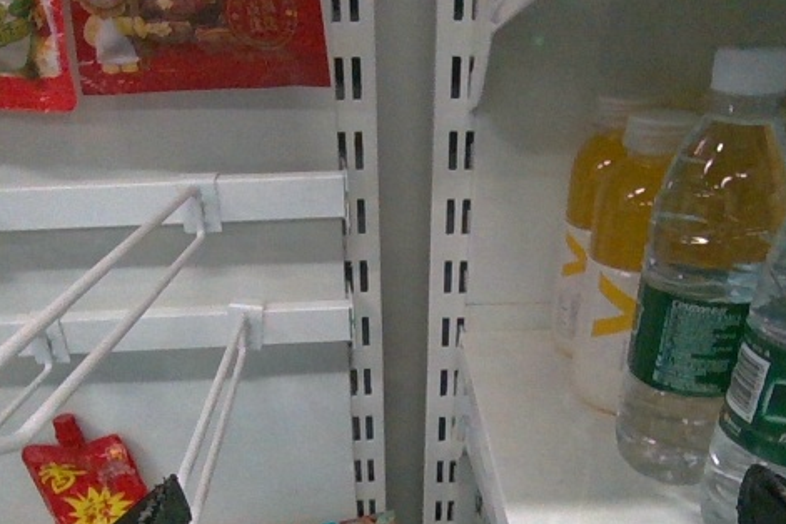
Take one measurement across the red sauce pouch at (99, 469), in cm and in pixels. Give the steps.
Physical size ≈ 8.5 cm
Edges: (43, 497), (130, 454)
Apparent size = √((130 − 43)² + (497 − 454)²) = 97 px
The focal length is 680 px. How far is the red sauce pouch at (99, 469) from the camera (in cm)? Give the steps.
Depth = focal length × physical size / apparent size = 680 × 8.5 / 97 = 59.6 cm
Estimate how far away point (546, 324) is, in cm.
54.7
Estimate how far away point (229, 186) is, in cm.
44.4
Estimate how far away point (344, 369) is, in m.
0.566
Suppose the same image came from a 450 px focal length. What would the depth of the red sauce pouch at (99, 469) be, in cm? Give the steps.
Depth = focal length × physical size / apparent size = 450 × 8.5 / 97 = 39.4 cm
